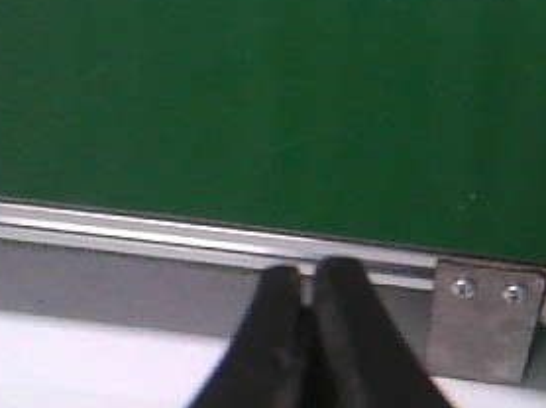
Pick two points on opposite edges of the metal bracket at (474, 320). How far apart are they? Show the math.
True size ≈ 3.2 cm
Edge pixels: (431, 315), (535, 328)
Size in the image = √((535 − 431)² + (328 − 315)²) = 105 px
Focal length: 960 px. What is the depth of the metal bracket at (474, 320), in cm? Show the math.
Depth = focal length × true size / size in the image = 960 × 3.2 / 105 = 29.3 cm
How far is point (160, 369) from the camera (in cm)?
34.2
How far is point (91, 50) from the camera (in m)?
0.356
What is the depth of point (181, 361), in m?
0.344
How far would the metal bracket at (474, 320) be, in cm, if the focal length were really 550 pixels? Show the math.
Depth = focal length × true size / size in the image = 550 × 3.2 / 105 = 16.8 cm
